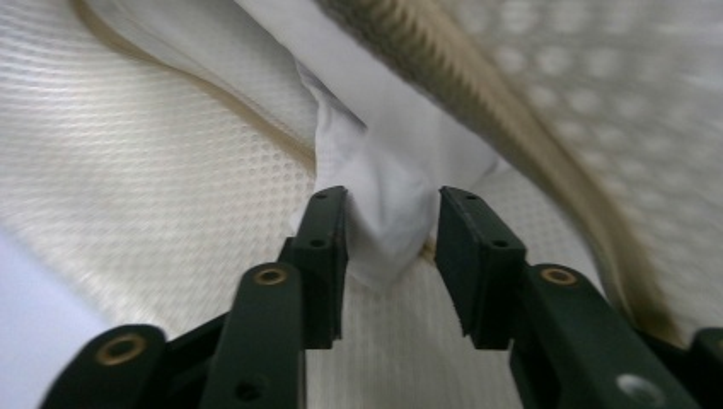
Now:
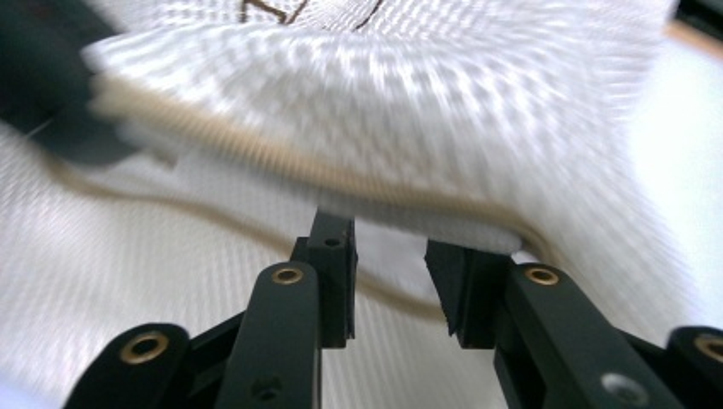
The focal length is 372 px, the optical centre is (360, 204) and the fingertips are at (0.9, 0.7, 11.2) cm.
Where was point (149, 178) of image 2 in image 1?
[183, 47]
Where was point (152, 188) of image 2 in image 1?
[185, 57]
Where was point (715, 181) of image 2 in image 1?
out of view
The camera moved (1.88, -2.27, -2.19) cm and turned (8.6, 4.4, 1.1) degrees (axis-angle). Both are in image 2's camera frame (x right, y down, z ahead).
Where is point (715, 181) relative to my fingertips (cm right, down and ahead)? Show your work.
In image 1: out of view, so can't triangulate
Estimated depth ≈ 22.2 cm
Right of the camera ≈ 21.4 cm
Down from the camera ≈ -1.4 cm
From the fingertips = (right, down, depth) − fingertips = (21.4, -1.4, 22.2) − (0.9, 0.7, 11.2) = (20.5, -2.1, 11.0) cm
If I closed now, would that point be between the fingertips? no
